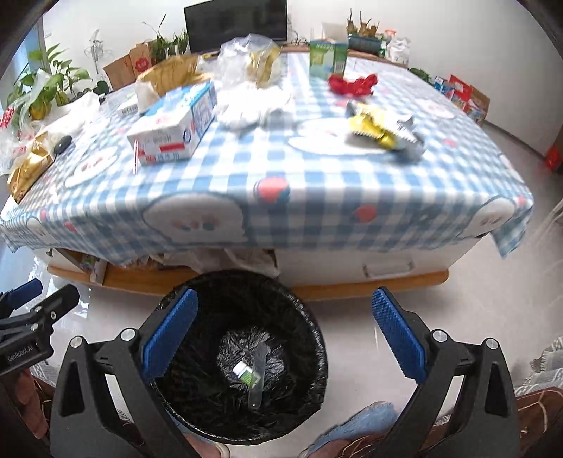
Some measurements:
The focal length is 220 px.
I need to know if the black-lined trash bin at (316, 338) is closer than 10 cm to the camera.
No.
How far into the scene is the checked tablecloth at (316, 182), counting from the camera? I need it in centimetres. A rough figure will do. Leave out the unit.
16
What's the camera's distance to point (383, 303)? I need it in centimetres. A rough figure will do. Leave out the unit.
10
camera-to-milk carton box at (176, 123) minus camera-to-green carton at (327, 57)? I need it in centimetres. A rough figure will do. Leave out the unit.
-13
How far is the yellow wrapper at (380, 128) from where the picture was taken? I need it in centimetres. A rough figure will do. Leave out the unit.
18
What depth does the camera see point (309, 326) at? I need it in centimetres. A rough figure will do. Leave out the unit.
28
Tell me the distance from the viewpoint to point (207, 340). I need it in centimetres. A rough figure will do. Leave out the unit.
42
